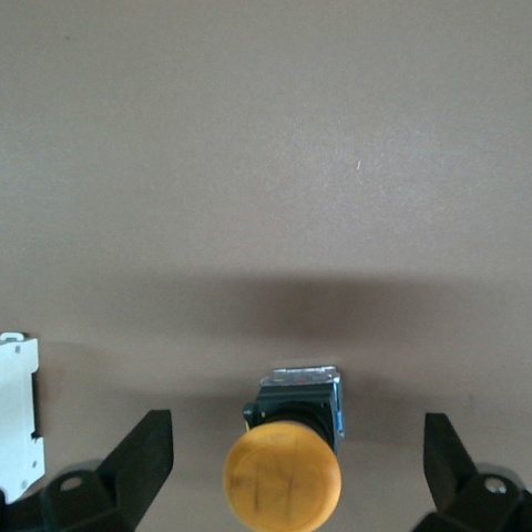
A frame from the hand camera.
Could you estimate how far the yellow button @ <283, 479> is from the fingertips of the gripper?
Approximately 2.8 cm

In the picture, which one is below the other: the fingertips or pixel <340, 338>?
The fingertips

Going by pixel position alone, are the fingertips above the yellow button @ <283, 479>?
Yes

